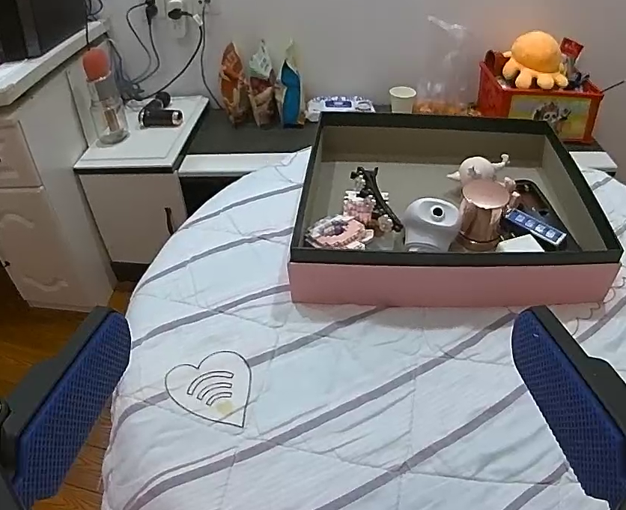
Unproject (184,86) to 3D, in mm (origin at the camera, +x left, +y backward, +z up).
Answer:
(410, -1347, 520)

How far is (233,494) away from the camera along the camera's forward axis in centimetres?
26.9

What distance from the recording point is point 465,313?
0.374m

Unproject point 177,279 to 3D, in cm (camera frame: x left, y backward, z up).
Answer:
(12.4, -41.3, -2.5)

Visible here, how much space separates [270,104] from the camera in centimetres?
124.9

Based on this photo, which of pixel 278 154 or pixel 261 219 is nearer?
pixel 261 219

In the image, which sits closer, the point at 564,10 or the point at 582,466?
the point at 582,466

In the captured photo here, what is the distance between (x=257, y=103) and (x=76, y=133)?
0.523m

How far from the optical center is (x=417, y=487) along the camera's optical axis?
0.878ft

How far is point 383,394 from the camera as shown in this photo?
323 millimetres

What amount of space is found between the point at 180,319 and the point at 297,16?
43.00 inches

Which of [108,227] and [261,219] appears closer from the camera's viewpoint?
[261,219]

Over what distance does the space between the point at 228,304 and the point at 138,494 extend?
0.588 feet

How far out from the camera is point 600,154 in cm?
110.0

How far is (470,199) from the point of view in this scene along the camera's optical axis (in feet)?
1.297

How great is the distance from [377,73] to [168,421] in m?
1.220

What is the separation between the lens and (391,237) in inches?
15.75

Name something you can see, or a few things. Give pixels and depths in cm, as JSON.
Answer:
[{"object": "round table", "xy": [403, 448], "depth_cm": 28.9}]
